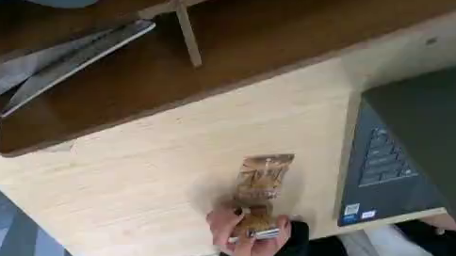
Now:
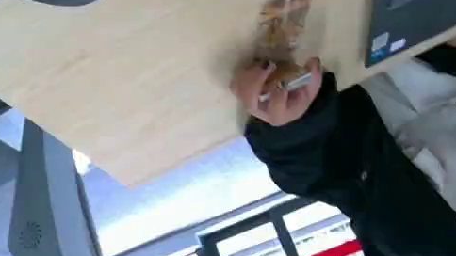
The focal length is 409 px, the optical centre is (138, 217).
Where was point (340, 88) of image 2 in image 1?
[313, 238]
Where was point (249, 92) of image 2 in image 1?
[220, 231]
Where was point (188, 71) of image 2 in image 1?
[171, 195]
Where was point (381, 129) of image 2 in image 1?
out of view
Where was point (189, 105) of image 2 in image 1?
[169, 222]
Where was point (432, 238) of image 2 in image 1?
out of view
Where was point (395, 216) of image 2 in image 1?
out of view
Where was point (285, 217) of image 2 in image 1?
out of view
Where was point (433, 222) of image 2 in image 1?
out of view
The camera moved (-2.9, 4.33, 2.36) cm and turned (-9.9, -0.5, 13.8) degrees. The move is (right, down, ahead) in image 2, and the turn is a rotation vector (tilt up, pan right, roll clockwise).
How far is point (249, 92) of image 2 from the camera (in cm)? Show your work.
Same point in image 1: (220, 231)
Lens distortion: small
Without the rotation = (220, 231) rotated by (9.9, 0.5, -13.8) degrees = (217, 140)
Disparity in y = 140 - 92 = 48 px
Pixels from centre = 140 - 217 = -77 px
Depth = (focal length · move down - pixels from centre · move ahead) / disparity = (409 · 4.33 - (-77) · 2.36) / 48 = (1770.97 - (-181.72)) / 48 = 1952.69 / 48 = 40.7 cm
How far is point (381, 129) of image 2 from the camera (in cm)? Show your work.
Same point in image 1: out of view, so can't triangulate
Depth ≈ 63.5 cm
